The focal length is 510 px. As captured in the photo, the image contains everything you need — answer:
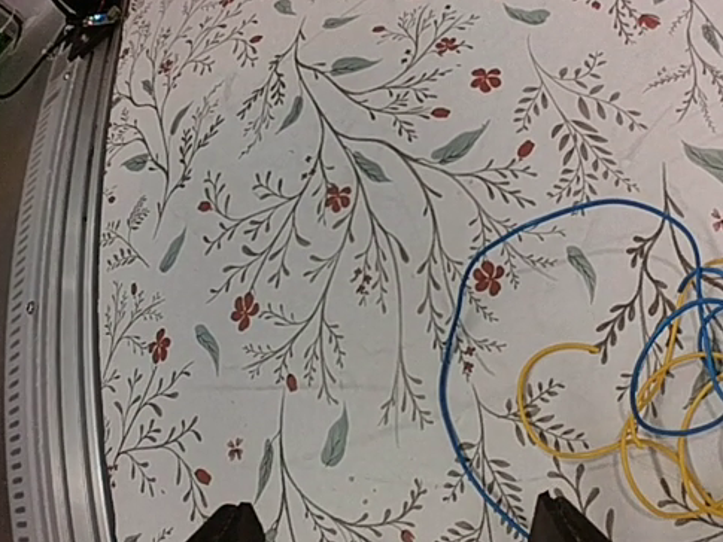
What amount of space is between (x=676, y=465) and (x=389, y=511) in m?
0.11

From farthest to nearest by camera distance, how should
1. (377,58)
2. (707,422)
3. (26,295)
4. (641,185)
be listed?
1. (26,295)
2. (377,58)
3. (641,185)
4. (707,422)

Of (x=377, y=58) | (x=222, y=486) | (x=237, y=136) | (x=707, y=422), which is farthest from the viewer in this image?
(x=237, y=136)

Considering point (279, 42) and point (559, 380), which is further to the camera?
point (279, 42)

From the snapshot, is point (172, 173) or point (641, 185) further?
point (172, 173)

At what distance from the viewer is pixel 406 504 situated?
0.617 feet

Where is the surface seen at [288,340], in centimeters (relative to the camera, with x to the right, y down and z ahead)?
(-3.4, 3.3, 23.6)

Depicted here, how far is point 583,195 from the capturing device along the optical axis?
0.649 ft

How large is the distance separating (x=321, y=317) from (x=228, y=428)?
0.07 metres

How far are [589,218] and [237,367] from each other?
177 millimetres

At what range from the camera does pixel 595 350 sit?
0.18 metres

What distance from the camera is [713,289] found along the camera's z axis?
163 millimetres

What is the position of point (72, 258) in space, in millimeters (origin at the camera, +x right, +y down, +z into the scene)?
(-218, -9, 341)

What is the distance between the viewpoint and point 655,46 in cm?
20.3

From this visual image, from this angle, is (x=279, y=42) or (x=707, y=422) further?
(x=279, y=42)

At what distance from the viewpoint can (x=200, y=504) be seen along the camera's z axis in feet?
0.75

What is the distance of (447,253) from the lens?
216mm

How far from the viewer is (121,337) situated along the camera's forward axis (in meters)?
0.29

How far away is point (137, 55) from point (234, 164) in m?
0.22

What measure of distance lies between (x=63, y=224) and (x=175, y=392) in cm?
20.5

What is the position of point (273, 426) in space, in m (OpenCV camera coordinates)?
(-0.041, 0.072, 0.225)

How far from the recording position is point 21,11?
65.1cm

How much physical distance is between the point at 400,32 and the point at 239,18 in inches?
5.96
